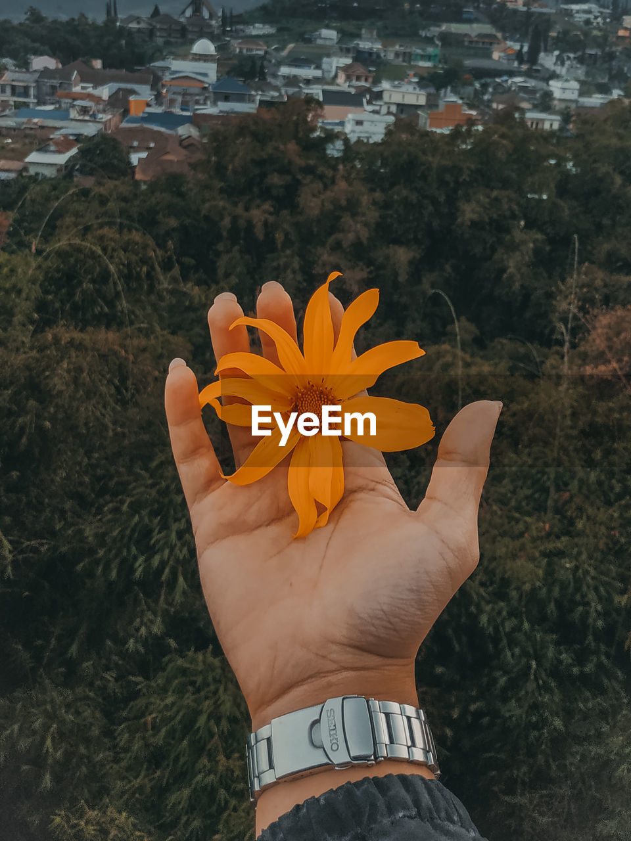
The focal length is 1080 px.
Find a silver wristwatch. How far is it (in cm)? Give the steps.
Location: (336, 740)
Edges: (246, 753), (429, 727)
Span in the image = sqrt((429 - 246)^2 + (753 - 727)^2) = 185 px
Actual span: about 5.8 cm
Distance = focal length * actual span / span in the image = 1080 * 5.8 / 185 = 33.9 cm
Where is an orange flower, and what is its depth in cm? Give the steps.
Location: (310, 395)
Edges: (295, 537), (369, 289)
Span in the image = sqrt((369 - 295)^2 + (537 - 289)^2) = 259 px
Actual span: about 9.6 cm
Distance = focal length * actual span / span in the image = 1080 * 9.6 / 259 = 40.0 cm
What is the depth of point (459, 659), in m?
0.594
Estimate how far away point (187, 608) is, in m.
0.612
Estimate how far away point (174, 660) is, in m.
0.598
